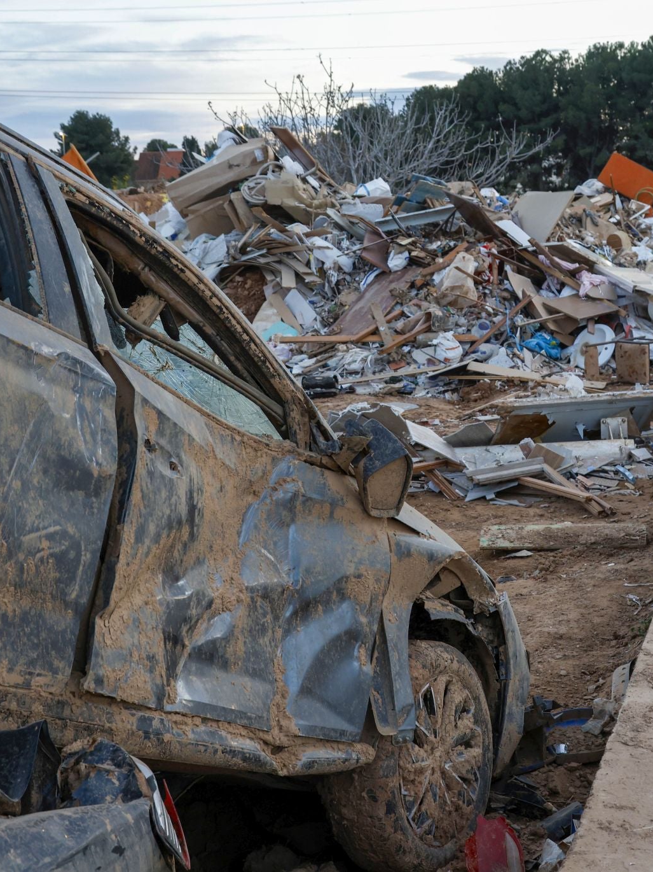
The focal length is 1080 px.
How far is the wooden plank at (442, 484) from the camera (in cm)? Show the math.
Edges: (428, 470), (457, 500)
Actual span ≈ 37.2 cm
Apparent span = √((457 − 428)² + (500 − 470)²) = 42 px
Depth = focal length × actual span ÷ apparent span = 1080 × 37.2 ÷ 42 = 956.6 cm
